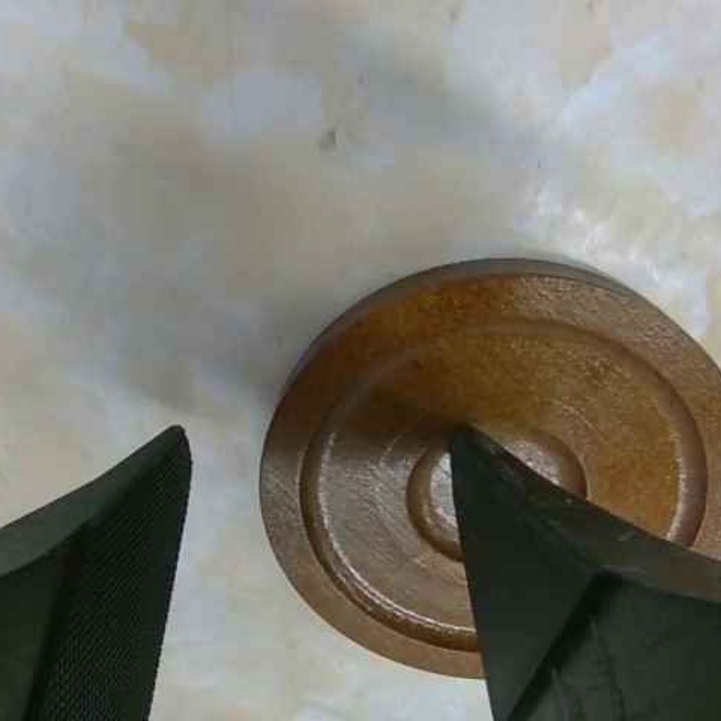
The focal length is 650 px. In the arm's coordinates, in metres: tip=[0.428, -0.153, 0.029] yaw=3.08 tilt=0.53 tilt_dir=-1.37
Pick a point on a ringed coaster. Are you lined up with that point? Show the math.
Ringed coaster: pixel (518, 349)
Going straight down, the gripper lands at: (320, 443)
Offset right in the picture ≈ 0.043 m
Offset up in the picture ≈ 0.025 m
Picture right, in the arm's axes = (cos(yaw), sin(yaw)) = (cos(3.08), sin(3.08)) = (-0.998, 0.062)
Picture up, in the arm's axes = (-sin(yaw), cos(yaw)) = (-0.062, -0.998)
Move = offset right × picture right + offset up × picture up = 0.043 × (-0.998, 0.062) + 0.025 × (-0.062, -0.998) = (-0.044, -0.022) m
Target = tip + move = (0.428, -0.153) + (-0.044, -0.022) = (0.384, -0.175) m
Distance to move = √((-0.044)² + (-0.022)²) = 0.049 m
Lined up (within 0.02 m)? 0.049 ≥ 0.02, so no
